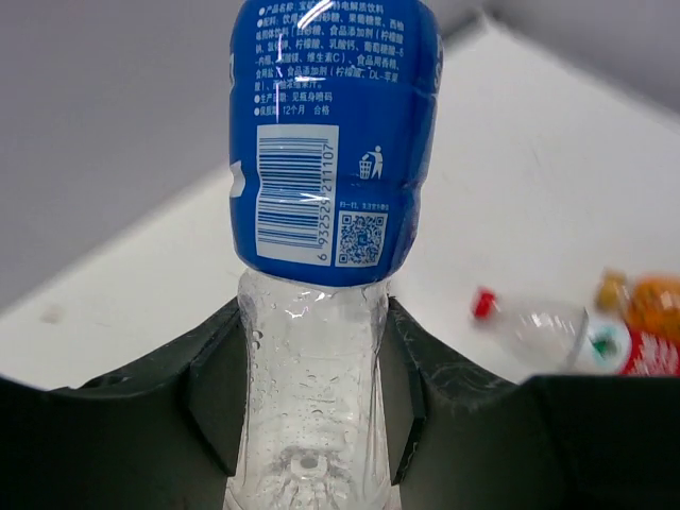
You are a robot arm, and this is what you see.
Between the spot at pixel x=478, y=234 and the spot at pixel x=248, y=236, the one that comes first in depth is the spot at pixel x=248, y=236.
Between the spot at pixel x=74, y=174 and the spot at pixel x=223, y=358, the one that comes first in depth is the spot at pixel x=223, y=358.
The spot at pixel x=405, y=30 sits 9.5 centimeters from the camera.
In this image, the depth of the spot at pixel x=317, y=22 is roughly 9.1 centimeters.
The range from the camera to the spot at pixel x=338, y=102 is 9.5 centimeters.
